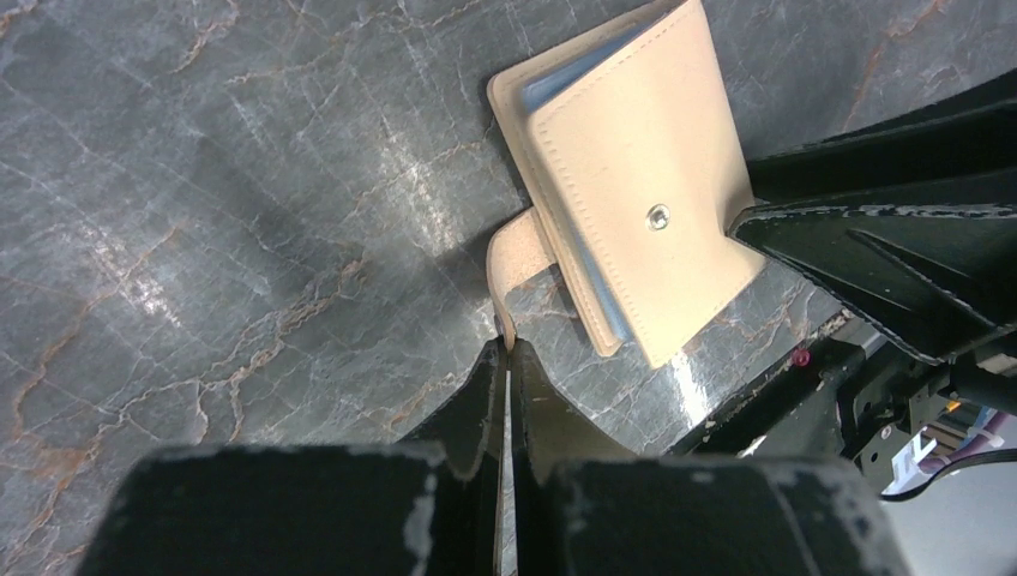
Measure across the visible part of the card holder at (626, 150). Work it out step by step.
True size ≈ 11.3 cm
Opposite edges: (571, 40), (652, 366)
Size in the image = √((652 − 571)² + (366 − 40)²) = 336 px
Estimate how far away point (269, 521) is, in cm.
3.1
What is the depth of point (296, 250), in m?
0.144
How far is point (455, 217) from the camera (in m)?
0.161
